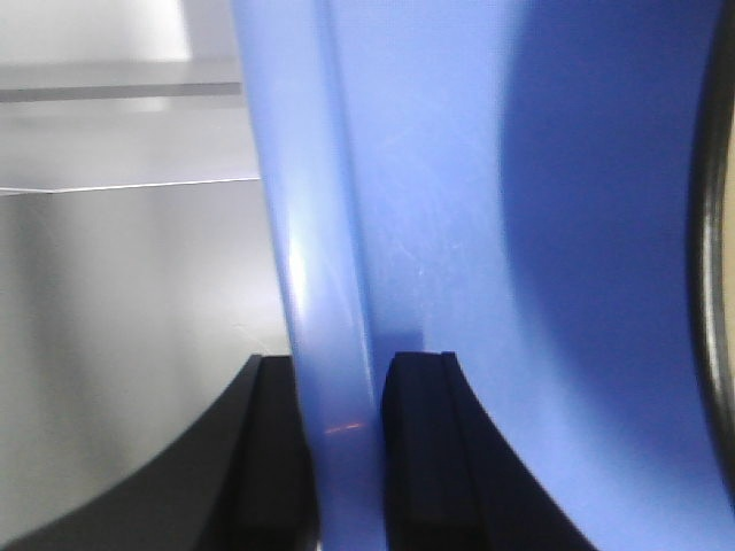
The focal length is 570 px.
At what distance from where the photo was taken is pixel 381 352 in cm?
13.4

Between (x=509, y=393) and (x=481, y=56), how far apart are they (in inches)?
3.21

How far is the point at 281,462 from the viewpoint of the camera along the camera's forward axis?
0.081 meters

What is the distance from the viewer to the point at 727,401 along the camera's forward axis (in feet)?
0.294

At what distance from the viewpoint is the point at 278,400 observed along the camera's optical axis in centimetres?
9.5

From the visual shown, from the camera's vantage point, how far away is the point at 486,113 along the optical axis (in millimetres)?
131

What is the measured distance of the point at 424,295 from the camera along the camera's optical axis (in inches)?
5.32

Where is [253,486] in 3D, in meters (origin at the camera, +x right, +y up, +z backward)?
(-0.014, -0.032, -0.077)

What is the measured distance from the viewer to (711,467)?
0.146 meters

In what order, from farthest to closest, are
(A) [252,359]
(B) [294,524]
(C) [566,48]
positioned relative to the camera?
(C) [566,48], (A) [252,359], (B) [294,524]

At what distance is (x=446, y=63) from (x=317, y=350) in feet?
0.242

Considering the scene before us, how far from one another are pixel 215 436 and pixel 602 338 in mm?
101

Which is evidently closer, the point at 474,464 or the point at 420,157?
the point at 474,464

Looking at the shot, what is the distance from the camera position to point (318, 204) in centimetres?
9.0

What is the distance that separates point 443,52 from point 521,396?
85 mm

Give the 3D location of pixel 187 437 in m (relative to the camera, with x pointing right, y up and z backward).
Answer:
(-0.024, -0.027, -0.082)

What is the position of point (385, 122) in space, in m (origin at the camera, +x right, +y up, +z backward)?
(0.007, 0.029, -0.127)

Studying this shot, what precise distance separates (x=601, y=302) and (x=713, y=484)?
0.058 meters

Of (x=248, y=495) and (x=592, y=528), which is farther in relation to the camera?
(x=592, y=528)

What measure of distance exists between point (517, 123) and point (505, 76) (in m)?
0.011

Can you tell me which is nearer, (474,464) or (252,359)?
(474,464)

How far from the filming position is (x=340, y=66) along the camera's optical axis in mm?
123

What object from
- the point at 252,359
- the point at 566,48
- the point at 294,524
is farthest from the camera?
the point at 566,48
